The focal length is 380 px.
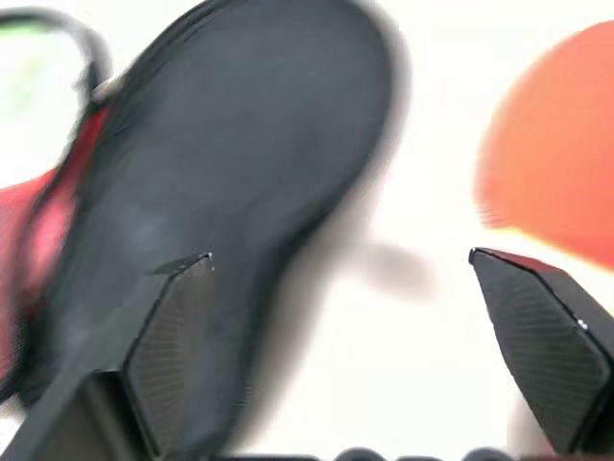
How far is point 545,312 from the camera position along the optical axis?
2.85 inches

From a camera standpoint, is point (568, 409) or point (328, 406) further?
point (328, 406)

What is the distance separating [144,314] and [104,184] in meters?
0.170

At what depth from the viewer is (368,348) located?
6.13 inches

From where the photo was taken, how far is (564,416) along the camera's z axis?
6.8cm

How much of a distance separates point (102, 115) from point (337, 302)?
0.184 meters

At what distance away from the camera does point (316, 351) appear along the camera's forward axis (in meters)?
0.159

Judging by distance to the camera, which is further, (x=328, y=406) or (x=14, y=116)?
(x=14, y=116)

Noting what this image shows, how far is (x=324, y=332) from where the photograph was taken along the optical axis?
16.1 cm

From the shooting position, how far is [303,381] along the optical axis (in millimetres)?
156

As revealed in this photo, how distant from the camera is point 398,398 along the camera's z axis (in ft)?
0.482

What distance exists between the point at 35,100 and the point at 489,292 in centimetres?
29.2

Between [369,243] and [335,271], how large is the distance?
2.0 centimetres

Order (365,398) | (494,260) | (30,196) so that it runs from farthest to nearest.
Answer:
(30,196), (365,398), (494,260)

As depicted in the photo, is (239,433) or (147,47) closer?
(239,433)

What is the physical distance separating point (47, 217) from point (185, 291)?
171 millimetres

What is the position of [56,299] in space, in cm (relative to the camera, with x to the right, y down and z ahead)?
(-12.6, 3.5, 19.2)

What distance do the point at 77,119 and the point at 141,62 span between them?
54mm

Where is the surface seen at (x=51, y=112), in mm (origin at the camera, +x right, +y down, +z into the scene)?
(-163, -76, 243)

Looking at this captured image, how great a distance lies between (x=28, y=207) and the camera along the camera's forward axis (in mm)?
212

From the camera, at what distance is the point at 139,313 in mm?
69

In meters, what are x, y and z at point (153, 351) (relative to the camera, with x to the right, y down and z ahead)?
(-0.026, 0.021, 0.067)

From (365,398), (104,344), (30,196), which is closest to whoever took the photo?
(104,344)
